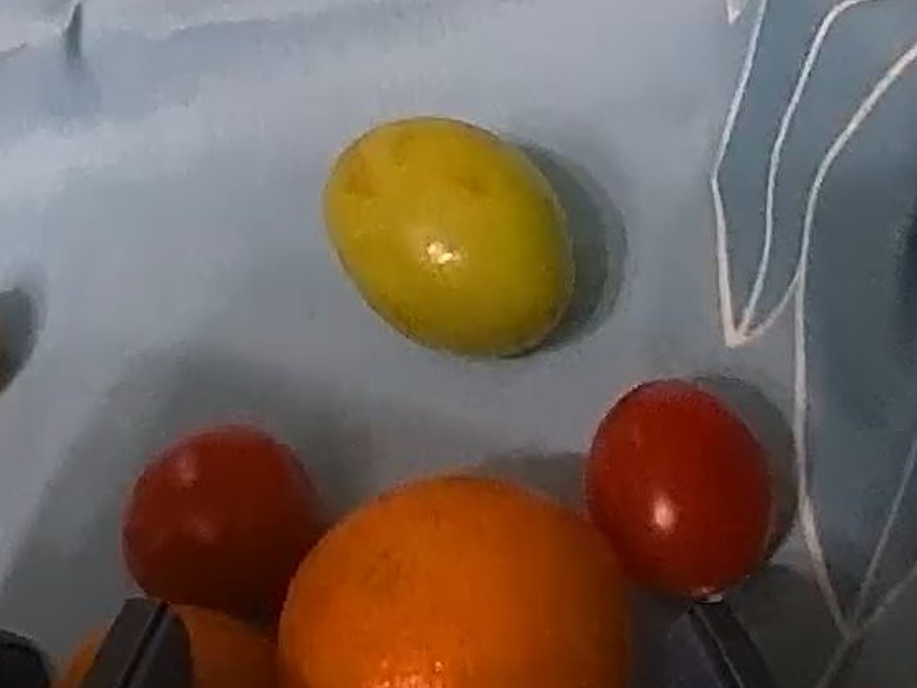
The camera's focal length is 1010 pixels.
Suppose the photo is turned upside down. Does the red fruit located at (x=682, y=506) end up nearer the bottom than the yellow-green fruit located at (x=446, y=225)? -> no
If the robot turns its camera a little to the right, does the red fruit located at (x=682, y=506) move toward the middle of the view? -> yes
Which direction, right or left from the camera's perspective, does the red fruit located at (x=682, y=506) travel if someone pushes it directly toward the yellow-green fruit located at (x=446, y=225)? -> left
